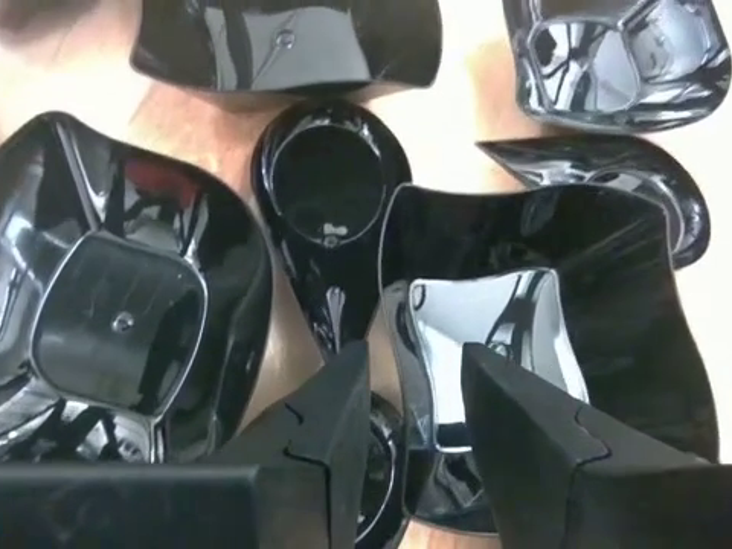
For this photo, is the surface at (327, 324) or the surface at (278, 439) closer to the camera?
The surface at (278, 439).

For this photo, is the surface at (565, 439) or the surface at (260, 375) closer to the camera?
The surface at (565, 439).

For this photo, is the surface at (121, 481) or the surface at (581, 105) closer to the camera?
The surface at (121, 481).

